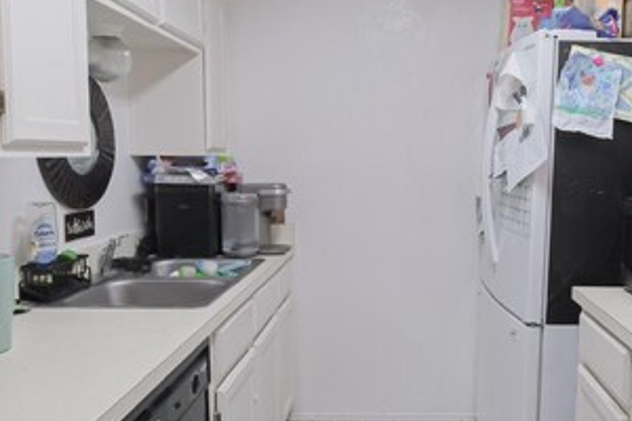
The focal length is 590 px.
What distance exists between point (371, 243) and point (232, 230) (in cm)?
74

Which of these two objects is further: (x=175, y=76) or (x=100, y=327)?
(x=175, y=76)

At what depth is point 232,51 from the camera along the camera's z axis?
9.89 feet

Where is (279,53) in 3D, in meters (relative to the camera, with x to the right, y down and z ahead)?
(-0.16, -0.78, 2.99)

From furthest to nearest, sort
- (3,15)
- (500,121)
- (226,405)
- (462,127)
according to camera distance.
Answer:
(462,127) > (500,121) > (226,405) > (3,15)

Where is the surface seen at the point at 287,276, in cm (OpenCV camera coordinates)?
(-12, 32, 287)

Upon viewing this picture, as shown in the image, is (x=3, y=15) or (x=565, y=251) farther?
(x=565, y=251)

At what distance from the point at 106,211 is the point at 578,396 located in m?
1.87

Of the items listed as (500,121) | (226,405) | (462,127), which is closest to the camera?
(226,405)

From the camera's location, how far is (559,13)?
2.06m

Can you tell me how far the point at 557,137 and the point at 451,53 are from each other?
1056 millimetres

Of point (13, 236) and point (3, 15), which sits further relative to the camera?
point (13, 236)

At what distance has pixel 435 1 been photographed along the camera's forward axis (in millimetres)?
2859

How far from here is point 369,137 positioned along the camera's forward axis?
2958 mm

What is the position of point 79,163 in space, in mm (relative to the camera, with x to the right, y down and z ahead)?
(-819, -166, 2206)

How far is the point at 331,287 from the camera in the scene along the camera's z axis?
3051mm

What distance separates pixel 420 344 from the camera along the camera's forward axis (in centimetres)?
300

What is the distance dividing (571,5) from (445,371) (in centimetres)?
184

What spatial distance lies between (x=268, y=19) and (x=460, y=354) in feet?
6.39

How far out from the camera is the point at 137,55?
262 cm

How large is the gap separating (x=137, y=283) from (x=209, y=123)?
83 cm

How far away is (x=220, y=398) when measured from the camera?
1.75 meters

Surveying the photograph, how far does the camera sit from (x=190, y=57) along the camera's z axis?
2578mm
